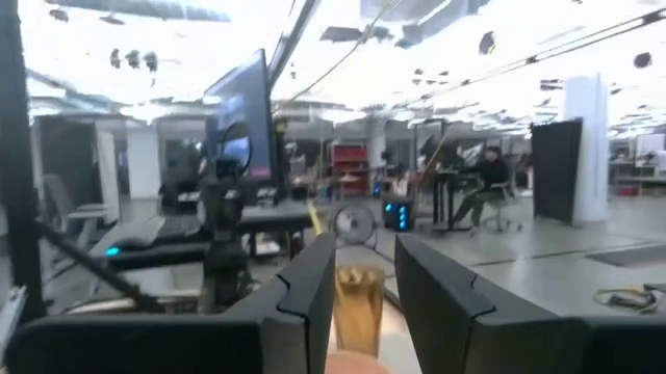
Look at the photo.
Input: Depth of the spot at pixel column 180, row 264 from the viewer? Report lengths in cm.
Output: Looks like 96.8 centimeters.
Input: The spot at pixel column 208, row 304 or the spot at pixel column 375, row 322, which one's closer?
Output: the spot at pixel column 375, row 322
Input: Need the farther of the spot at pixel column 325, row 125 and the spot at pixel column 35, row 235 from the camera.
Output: That would be the spot at pixel column 325, row 125.
